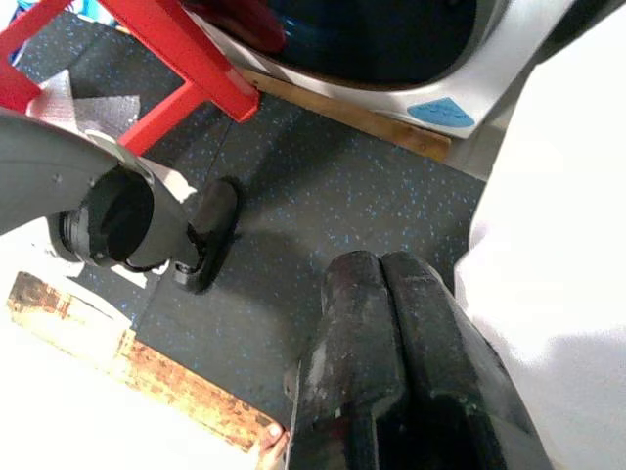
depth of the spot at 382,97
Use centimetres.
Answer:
about 63.8 centimetres
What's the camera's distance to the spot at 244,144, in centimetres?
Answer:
about 69.9 centimetres
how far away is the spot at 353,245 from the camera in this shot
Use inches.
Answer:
about 25.7 inches
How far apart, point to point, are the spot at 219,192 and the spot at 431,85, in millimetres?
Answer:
about 381 millimetres
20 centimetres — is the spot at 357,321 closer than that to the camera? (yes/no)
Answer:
yes
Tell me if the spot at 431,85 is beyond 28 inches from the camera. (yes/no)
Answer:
no
